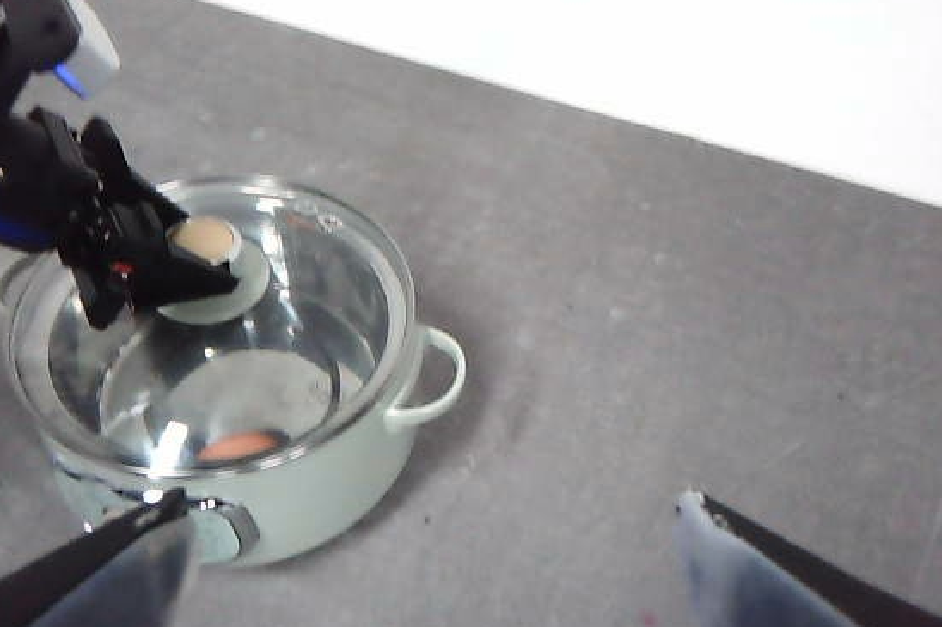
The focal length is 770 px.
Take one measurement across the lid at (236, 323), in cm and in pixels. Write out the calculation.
Actual span ≈ 23.6 cm
Edges: (10, 344), (411, 307)
Span in pixels = √((411 - 10)² + (344 - 307)²) = 403 px
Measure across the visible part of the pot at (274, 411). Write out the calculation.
Actual span ≈ 23.6 cm
Edges: (53, 466), (409, 274)
Span in pixels = √((409 - 53)² + (466 - 274)²) = 404 px
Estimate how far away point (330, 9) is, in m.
0.889
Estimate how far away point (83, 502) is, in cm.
44.1
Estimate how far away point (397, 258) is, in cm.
51.2
